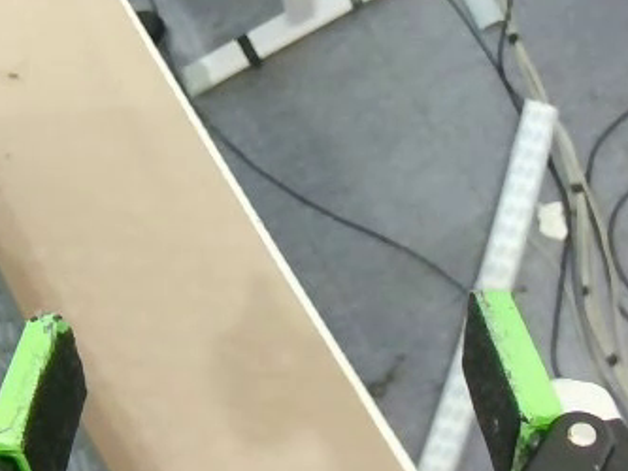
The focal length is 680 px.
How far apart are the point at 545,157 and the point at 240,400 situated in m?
0.996

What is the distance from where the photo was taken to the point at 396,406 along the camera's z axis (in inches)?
45.80

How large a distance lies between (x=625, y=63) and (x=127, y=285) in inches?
46.58

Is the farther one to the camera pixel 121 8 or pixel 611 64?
pixel 611 64

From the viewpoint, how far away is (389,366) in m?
1.173

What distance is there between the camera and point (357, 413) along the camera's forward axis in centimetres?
30.1

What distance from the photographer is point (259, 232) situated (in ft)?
1.042

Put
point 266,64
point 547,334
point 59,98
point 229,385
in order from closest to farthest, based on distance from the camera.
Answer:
point 229,385 < point 59,98 < point 547,334 < point 266,64

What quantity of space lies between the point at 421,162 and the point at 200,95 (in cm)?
43.4

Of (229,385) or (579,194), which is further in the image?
(579,194)

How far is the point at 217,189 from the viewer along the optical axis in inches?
12.69

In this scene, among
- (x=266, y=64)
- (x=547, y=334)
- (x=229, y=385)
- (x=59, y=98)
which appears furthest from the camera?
(x=266, y=64)

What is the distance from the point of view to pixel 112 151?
0.330 meters

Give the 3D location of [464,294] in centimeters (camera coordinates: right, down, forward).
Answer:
(26.3, 10.6, 117.6)

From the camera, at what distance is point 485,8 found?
48.99 inches

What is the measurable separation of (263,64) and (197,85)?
132 millimetres

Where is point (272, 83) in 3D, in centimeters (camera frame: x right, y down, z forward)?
(-7.7, -28.4, 126.3)

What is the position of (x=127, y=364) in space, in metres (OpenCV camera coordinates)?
(-0.088, 0.062, 0.314)

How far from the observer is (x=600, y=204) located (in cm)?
117.1

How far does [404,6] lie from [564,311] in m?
0.645

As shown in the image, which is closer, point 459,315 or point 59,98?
point 59,98

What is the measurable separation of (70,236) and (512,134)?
1021 millimetres

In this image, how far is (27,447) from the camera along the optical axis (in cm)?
9.9
